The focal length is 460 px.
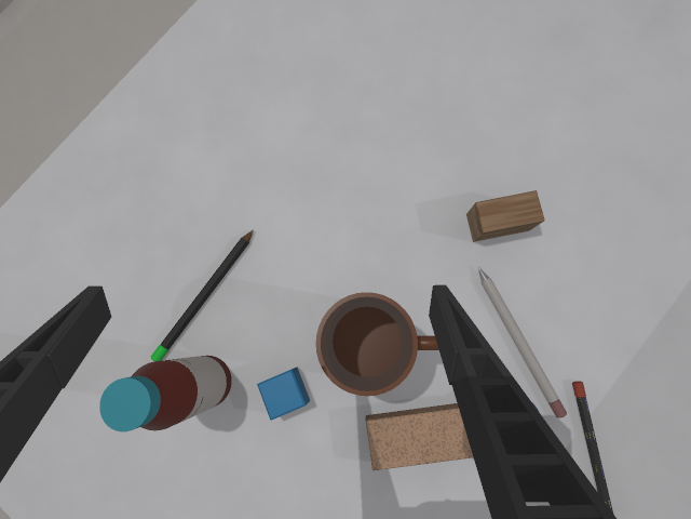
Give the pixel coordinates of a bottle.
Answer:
(165, 393)

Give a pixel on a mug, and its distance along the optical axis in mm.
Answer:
[368,344], 388 mm

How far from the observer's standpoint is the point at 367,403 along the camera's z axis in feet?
1.259

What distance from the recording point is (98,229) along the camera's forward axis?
0.421 meters

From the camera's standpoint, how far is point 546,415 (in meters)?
0.375

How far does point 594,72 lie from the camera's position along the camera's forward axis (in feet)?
1.386

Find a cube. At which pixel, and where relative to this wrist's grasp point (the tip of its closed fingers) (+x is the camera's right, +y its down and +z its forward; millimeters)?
(283, 394), offset (-29, 95, 240)

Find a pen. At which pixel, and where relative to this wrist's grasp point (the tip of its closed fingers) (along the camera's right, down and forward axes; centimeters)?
(523,345), offset (16.7, 6.0, 25.7)

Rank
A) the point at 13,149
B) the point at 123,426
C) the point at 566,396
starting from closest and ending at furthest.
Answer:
1. the point at 123,426
2. the point at 566,396
3. the point at 13,149

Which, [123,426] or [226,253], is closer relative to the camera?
[123,426]

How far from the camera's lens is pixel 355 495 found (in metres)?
0.372

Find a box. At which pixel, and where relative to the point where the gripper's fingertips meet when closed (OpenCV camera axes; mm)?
(417, 437), offset (75, 127, 233)

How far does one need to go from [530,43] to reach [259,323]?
36.2cm

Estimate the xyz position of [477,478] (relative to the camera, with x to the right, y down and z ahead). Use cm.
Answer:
(10.7, 17.8, 37.0)

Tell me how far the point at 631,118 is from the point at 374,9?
261 mm

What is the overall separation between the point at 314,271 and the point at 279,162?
0.108 metres

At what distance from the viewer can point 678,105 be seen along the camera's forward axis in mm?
413

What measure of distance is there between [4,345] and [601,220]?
54.2 cm

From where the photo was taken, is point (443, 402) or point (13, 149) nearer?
point (443, 402)

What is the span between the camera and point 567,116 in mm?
417

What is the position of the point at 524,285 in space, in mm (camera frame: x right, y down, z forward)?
(154, 23, 394)

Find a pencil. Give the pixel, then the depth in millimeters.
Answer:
(201, 297), 397 millimeters

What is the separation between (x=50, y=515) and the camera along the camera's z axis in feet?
1.253
